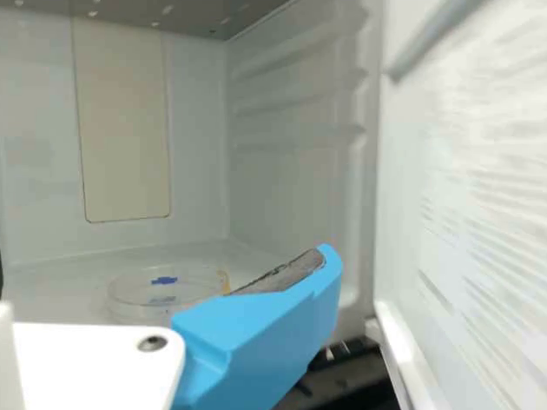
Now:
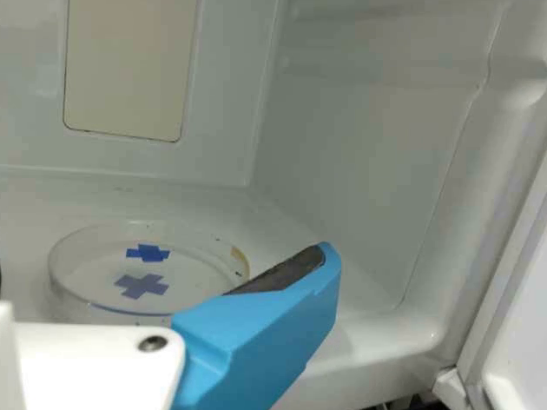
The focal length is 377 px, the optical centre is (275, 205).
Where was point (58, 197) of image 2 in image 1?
[92, 270]
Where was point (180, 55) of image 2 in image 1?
[160, 155]
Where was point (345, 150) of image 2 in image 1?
[284, 194]
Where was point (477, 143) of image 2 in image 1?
[344, 174]
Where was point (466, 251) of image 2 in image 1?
[355, 237]
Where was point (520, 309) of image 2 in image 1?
[382, 260]
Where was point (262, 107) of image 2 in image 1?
[226, 177]
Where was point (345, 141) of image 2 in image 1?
[282, 188]
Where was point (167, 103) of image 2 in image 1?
[157, 190]
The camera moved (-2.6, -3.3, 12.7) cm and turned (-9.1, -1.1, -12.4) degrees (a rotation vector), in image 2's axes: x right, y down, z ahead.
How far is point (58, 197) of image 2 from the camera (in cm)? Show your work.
Same point in image 1: (92, 270)
Lens distortion: small
With the camera's turn undone = (92, 270) rotated by (9.1, 1.1, 12.4) degrees = (99, 170)
Shift in x = 99 − 58 = 41 px
Pixels from centre = 99 − 275 = -176 px
Depth = (focal length × move right − pixels from centre × move ahead) ÷ shift = (377 × (-2.6) − (-176) × 12.7) ÷ 41 = (-980.2 − (-2235.2)) ÷ 41 = 1255 ÷ 41 = 30.6 cm
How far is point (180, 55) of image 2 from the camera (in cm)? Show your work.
Same point in image 1: (160, 155)
Lens distortion: small
With the camera's turn undone = (160, 155) rotated by (9.1, 1.1, 12.4) degrees = (184, 69)
Shift in y = 69 − 55 = 14 px
Pixels from centre = 69 − 205 = -136 px
Depth = (focal length × move down − pixels from centre × move ahead) ÷ shift = (377 × (-3.3) − (-136) × 12.7) ÷ 14 = (-1244.1 − (-1727.2)) ÷ 14 = 483.1 ÷ 14 = 34.5 cm
